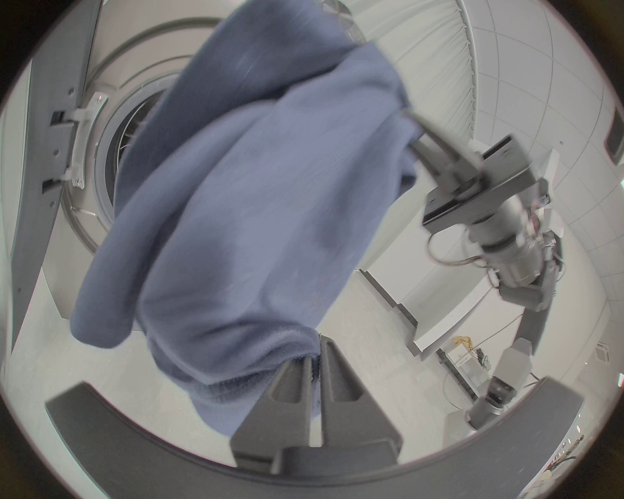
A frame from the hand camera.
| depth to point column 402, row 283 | 2212 millimetres |
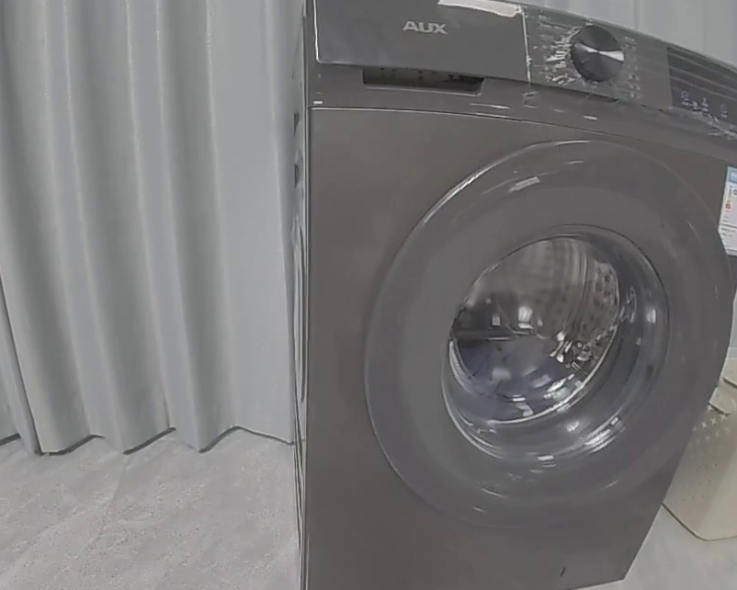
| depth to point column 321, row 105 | 454 millimetres |
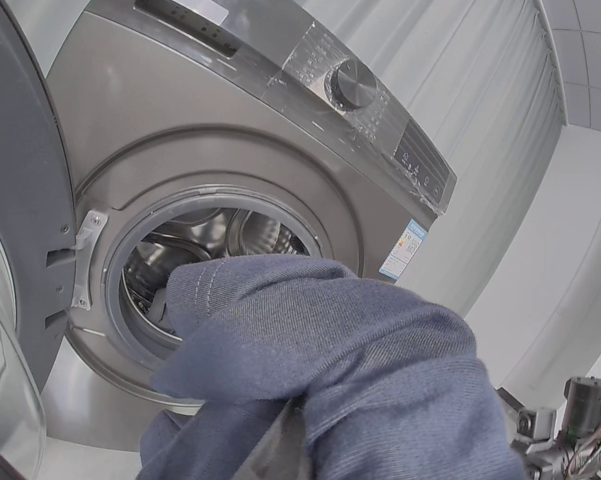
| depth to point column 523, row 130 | 1338 millimetres |
